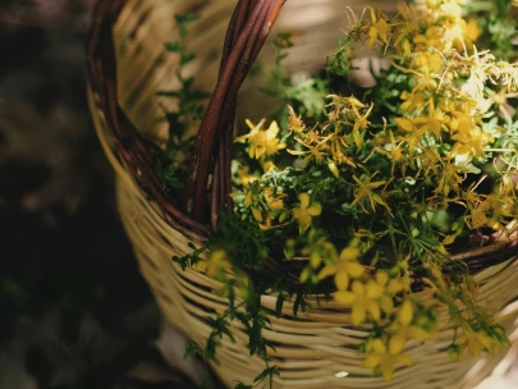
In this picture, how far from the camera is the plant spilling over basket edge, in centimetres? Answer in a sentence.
The distance from the camera to the plant spilling over basket edge is 60.3 centimeters.

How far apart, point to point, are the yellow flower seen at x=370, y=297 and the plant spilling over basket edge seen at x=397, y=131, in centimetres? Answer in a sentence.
The Euclidean distance from the yellow flower seen at x=370, y=297 to the plant spilling over basket edge seen at x=397, y=131 measures 11.2 centimeters.

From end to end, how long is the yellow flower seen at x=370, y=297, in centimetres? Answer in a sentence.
The maximum extent of the yellow flower seen at x=370, y=297 is roughly 2.8 centimeters.

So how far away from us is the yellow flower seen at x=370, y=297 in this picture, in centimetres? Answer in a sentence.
In this image, the depth of the yellow flower seen at x=370, y=297 is roughly 51.4 centimeters.

